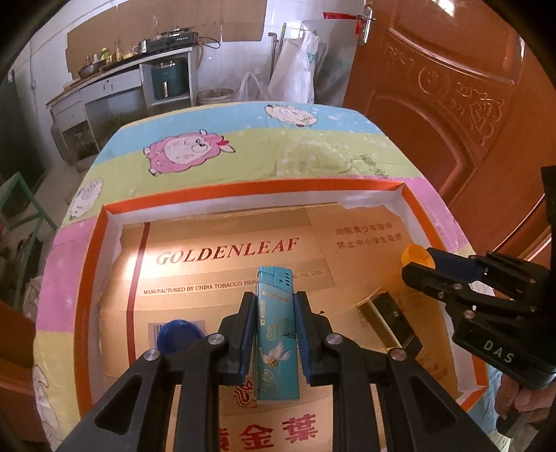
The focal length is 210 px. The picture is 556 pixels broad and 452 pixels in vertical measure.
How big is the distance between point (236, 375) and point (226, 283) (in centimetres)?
8.8

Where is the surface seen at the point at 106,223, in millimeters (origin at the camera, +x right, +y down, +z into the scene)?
(-150, -17, 145)

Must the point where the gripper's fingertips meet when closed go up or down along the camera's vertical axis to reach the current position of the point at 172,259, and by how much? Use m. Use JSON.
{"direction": "up", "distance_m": 0.021}

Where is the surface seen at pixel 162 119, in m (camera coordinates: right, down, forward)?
(-0.215, -0.236, 0.314)

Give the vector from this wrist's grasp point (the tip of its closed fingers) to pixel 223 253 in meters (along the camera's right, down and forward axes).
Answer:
(-0.040, -0.026, 0.031)

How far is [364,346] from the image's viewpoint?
12.8 centimetres

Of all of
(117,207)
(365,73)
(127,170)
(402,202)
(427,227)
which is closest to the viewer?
(117,207)

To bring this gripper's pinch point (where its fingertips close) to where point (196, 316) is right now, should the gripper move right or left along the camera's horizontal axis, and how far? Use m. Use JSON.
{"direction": "left", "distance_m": 0.053}

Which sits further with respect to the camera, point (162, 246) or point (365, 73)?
point (365, 73)

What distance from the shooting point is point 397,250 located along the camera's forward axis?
0.176 m

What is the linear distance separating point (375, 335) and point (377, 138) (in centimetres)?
34.5

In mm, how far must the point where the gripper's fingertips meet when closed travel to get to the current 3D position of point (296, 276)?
31

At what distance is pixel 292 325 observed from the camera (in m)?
0.114

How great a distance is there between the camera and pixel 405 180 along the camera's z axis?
0.259 meters

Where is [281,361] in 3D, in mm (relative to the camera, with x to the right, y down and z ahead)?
(3, 63, 101)

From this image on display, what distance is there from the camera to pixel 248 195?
17.5 centimetres

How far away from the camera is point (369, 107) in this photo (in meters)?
0.644

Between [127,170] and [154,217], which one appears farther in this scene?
[127,170]

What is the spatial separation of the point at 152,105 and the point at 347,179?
1.572 meters

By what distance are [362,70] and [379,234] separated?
823 mm

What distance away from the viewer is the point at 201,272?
15.1 centimetres

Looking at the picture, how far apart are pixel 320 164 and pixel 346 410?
0.251m

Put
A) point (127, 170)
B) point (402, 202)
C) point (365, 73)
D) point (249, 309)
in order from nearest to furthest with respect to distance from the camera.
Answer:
point (249, 309), point (402, 202), point (127, 170), point (365, 73)

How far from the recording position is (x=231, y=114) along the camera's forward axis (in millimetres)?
317

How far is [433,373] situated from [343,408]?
14.6 cm

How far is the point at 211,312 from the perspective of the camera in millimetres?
135

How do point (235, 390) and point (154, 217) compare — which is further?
point (154, 217)
